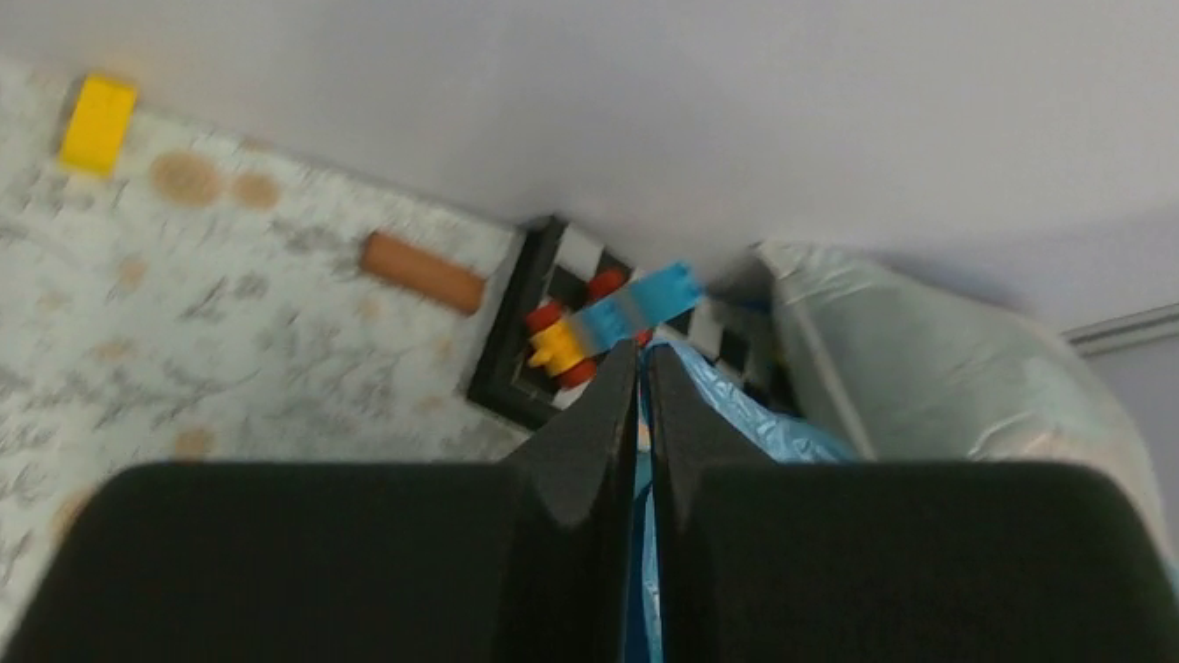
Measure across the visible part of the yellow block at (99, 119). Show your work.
True size ≈ 5.5 cm
Edges: (83, 169), (113, 79)
Apparent size = √((113 - 83)² + (169 - 79)²) = 95 px
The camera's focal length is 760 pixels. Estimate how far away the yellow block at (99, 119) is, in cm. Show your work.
Distance from the camera = focal length · true size / apparent size = 760 · 5.5 / 95 = 44.0 cm
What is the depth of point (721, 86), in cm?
45.7
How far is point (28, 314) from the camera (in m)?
0.39
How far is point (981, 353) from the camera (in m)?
0.61
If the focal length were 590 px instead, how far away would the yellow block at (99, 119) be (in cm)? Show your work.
Distance from the camera = focal length · true size / apparent size = 590 · 5.5 / 95 = 34.2 cm
